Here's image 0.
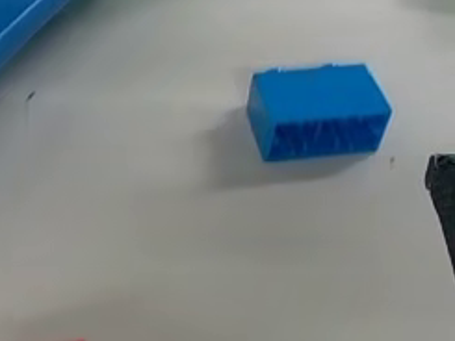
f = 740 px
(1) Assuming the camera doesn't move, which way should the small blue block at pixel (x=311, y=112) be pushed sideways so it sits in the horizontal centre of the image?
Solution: Left
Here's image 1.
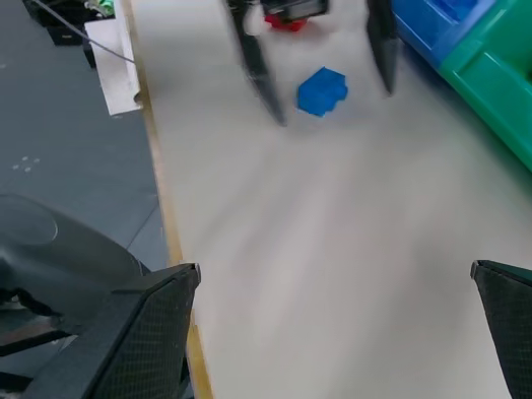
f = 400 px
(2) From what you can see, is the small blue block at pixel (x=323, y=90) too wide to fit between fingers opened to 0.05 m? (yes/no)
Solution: No
